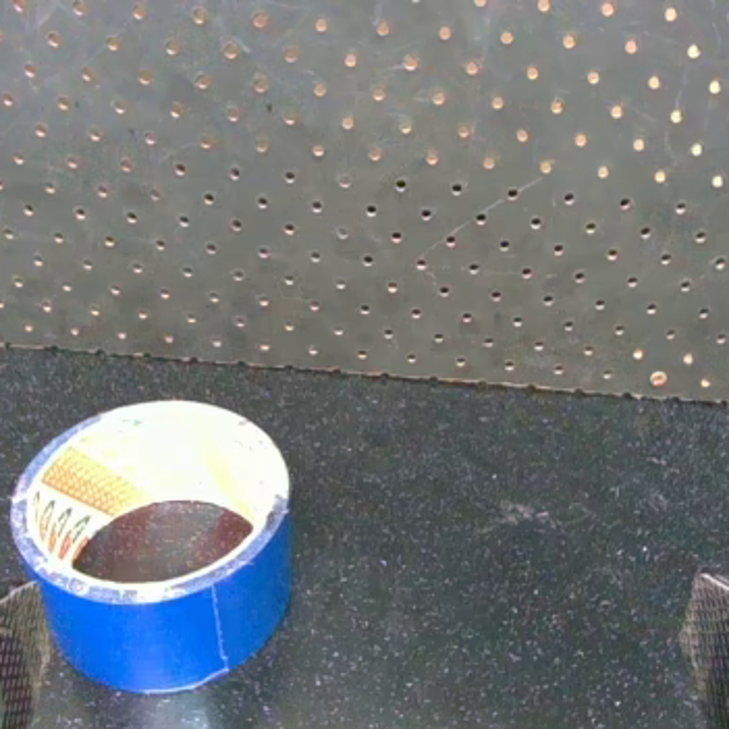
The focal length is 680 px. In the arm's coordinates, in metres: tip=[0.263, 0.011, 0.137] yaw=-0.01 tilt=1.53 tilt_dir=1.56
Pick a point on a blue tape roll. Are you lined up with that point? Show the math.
Blue tape roll: at (154, 545)
Going straight down, the gripper lands: below the image
Gap right in the image: about -0.087 m
Gap up in the image: about 0.110 m
Image right, in the arm's axes = (cos(yaw), sin(yaw)) = (cos(-0.01), sin(-0.01)) = (1.000, -0.010)
Image up, in the arm's axes = (-sin(yaw), cos(yaw)) = (0.010, 1.000)
Move = gap right * image right + gap up * image up = -0.087 * (1.000, -0.010) + 0.110 * (0.010, 1.000) = (-0.086, 0.111) m
New position = tip + move = (0.263, 0.011) + (-0.086, 0.111) = (0.177, 0.122) m
Distance to move = sqrt((-0.086)^2 + 0.111^2) = 0.140 m
Lined up (within 0.02 m)? 0.140 >= 0.02, so no
